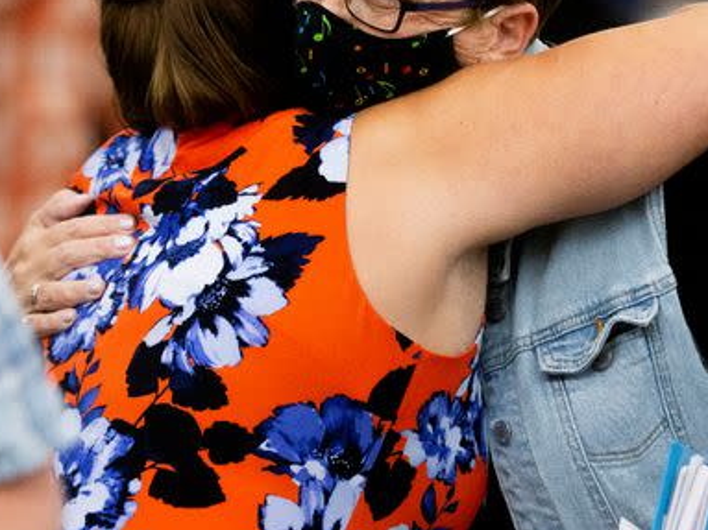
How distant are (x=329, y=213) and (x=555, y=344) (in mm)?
380

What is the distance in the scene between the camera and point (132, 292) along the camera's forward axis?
459 cm

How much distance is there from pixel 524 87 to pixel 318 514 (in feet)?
1.64

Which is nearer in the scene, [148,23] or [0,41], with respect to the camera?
[148,23]

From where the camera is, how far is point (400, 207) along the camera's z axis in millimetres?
4438

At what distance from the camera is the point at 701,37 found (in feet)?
15.2

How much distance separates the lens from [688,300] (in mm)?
4716

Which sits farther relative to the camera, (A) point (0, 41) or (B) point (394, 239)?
(A) point (0, 41)

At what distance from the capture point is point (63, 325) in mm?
4754

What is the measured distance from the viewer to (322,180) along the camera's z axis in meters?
4.51

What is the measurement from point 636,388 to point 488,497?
349mm

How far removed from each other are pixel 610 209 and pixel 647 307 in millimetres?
133

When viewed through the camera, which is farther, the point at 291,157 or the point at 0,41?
the point at 0,41

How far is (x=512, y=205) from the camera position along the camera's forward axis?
444 centimetres

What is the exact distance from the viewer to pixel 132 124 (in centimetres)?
505

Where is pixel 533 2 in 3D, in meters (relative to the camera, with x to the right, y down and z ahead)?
(0.20, -0.30, 4.89)

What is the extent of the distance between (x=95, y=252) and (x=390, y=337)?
1.64 ft

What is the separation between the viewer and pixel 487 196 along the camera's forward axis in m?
4.43

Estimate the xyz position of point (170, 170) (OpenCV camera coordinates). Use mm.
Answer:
(-205, -105, 4803)

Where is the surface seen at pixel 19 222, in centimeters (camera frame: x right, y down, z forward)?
(-94, -12, 1210)

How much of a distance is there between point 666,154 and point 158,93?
0.61 meters
